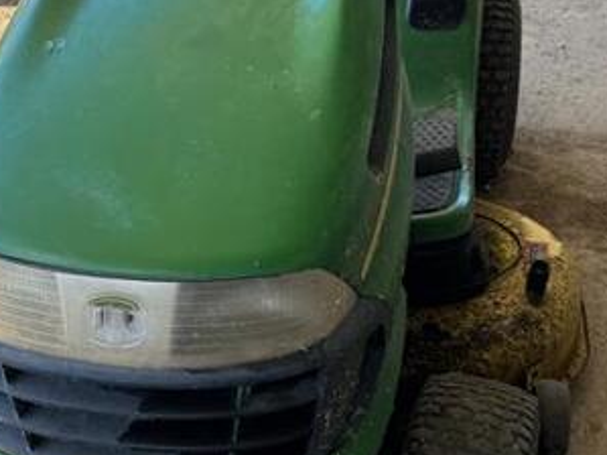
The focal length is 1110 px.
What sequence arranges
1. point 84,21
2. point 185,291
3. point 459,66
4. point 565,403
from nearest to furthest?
1. point 185,291
2. point 84,21
3. point 565,403
4. point 459,66

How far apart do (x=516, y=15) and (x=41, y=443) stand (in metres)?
2.20

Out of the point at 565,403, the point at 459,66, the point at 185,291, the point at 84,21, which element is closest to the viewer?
the point at 185,291

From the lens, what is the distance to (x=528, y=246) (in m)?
2.71

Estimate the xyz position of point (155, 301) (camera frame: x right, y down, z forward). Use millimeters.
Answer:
(-209, 104, 1546)

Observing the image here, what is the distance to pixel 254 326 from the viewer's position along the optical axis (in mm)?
1586

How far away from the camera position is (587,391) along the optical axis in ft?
9.15

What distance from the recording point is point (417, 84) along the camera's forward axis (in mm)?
2827

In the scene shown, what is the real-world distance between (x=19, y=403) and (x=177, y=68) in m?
0.58

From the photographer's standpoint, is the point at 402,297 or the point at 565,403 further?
the point at 565,403

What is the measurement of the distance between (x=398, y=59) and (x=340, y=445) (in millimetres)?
712

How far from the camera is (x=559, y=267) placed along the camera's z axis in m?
2.66

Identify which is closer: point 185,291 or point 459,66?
point 185,291

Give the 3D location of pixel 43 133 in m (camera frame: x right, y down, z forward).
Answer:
(-0.40, -0.15, 1.69)

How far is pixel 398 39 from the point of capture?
82.0 inches

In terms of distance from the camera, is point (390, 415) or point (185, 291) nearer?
point (185, 291)

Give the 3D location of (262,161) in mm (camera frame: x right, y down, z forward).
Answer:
(-61, -99, 1647)

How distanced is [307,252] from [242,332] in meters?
0.15

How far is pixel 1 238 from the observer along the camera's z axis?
161cm

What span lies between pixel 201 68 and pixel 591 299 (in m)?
1.68

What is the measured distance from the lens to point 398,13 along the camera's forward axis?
7.27ft

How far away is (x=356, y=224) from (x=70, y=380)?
19.3 inches

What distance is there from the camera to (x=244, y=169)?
164 cm
